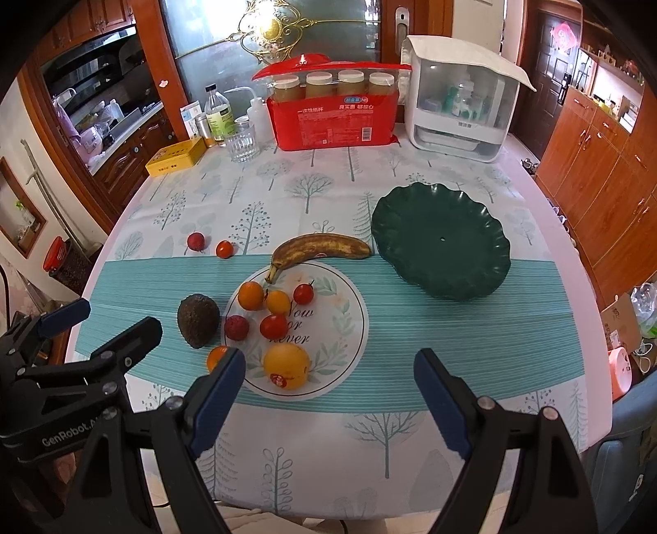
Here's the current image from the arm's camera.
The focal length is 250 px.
### If you measured straight from point (245, 109) to point (288, 303) with a ruler, what would you get (cm)?
60.8 cm

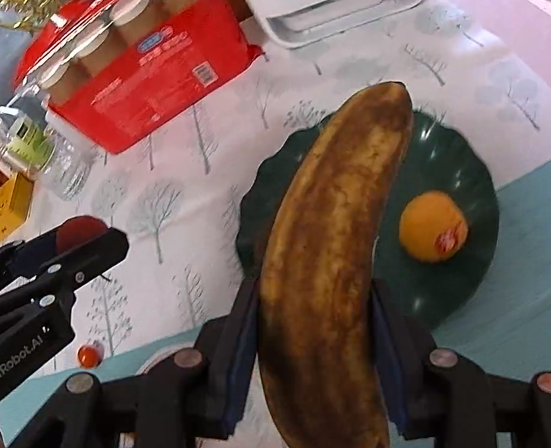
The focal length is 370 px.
### If you measured straight from point (479, 20) to point (420, 295) with a ruler, what would you get (cm)?
38.4 cm

